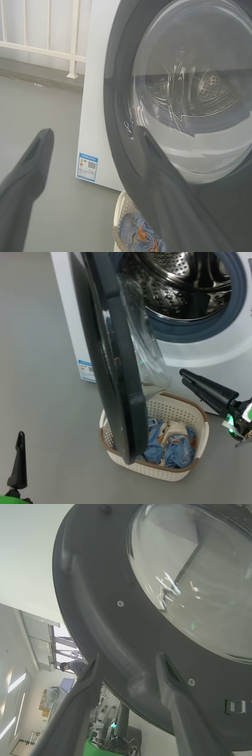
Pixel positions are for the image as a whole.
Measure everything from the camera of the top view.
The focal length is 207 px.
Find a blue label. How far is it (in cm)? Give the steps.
Location: (87, 166)
Endpoints: (76, 166), (96, 168)
Apparent span = sqrt((96 - 76)**2 + (168 - 166)**2) = 20 px
True span ~ 7.2 cm
Distance from the camera = focal length * true span / apparent span = 207 * 7.2 / 20 = 74.5 cm
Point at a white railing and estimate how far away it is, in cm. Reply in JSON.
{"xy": [23, 4], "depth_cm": 145.5}
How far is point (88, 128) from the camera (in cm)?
64.0
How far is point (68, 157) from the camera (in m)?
0.872
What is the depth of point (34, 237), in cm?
55.7
